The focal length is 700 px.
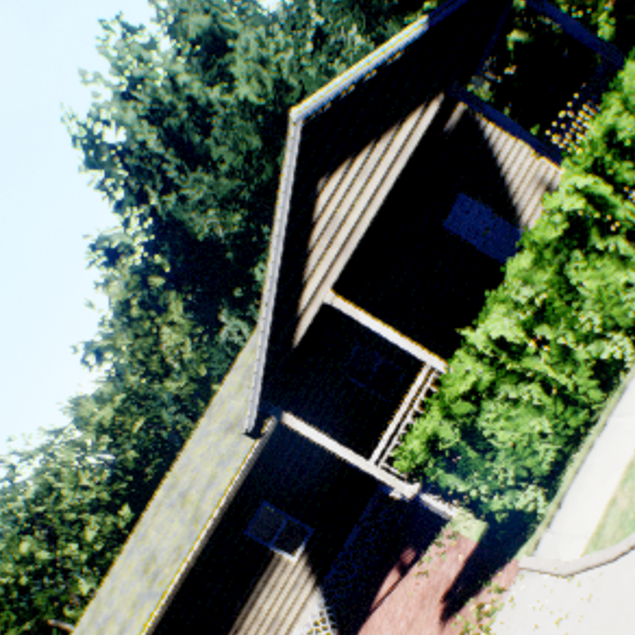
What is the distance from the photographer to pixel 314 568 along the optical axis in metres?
17.8

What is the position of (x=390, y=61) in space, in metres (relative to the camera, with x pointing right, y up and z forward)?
(1.53, 4.90, 15.23)

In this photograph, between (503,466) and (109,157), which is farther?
(109,157)

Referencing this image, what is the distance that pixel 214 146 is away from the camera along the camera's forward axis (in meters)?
56.4

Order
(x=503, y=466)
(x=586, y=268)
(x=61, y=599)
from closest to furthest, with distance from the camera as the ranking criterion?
1. (x=503, y=466)
2. (x=586, y=268)
3. (x=61, y=599)

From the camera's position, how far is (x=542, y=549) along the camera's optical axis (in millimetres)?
8193

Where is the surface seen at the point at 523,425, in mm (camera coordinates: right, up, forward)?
(2789, -1473, 9136)

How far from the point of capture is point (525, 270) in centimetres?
978

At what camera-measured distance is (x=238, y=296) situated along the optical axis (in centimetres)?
5459

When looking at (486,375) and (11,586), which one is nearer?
(486,375)

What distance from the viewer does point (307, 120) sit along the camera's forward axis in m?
14.9

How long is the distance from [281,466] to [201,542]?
292cm

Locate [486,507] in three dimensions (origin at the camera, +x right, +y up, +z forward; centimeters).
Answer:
(231, -260, 904)

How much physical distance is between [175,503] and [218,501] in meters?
4.06

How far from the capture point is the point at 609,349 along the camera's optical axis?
9.37 metres

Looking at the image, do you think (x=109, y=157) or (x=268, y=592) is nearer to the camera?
(x=268, y=592)

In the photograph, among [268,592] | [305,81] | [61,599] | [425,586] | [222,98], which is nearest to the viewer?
[425,586]

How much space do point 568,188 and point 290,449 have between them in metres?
10.9

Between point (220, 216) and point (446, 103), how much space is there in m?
38.2

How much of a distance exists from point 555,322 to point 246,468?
1099 cm

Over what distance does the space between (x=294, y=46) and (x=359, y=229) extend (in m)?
38.6

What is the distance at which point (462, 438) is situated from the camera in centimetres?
933

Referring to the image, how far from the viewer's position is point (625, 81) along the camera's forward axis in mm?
10447
